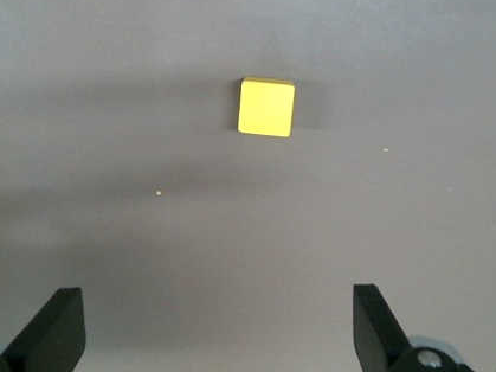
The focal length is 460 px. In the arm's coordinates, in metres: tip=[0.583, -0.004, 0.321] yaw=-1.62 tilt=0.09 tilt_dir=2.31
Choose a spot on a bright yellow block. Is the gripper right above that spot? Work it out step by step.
Bright yellow block: at (265, 110)
Going straight down, the gripper lands at: (255, 128)
Offset right in the picture ≈ 0.011 m
Offset up in the picture ≈ 0.026 m
Picture right, in the arm's axes = (cos(yaw), sin(yaw)) = (cos(-1.62), sin(-1.62)) = (-0.049, -0.999)
Picture up, in the arm's axes = (-sin(yaw), cos(yaw)) = (0.999, -0.049)
Move = offset right × picture right + offset up × picture up = 0.011 × (-0.049, -0.999) + 0.026 × (0.999, -0.049) = (0.025, -0.012) m
Target = tip + move = (0.583, -0.004) + (0.025, -0.012) = (0.608, -0.016) m
Distance to move = √(0.025² + (-0.012)²) = 0.028 m
Lined up (within 0.02 m)? 0.028 ≥ 0.02, so no
